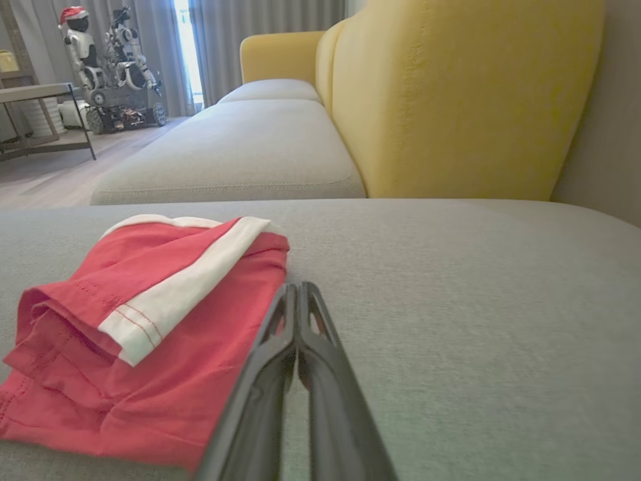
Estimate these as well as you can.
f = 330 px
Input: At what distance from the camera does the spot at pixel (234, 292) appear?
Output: 19.7 centimetres
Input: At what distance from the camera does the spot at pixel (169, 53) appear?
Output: 328.5 centimetres
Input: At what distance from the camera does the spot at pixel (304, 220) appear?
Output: 36.9 centimetres
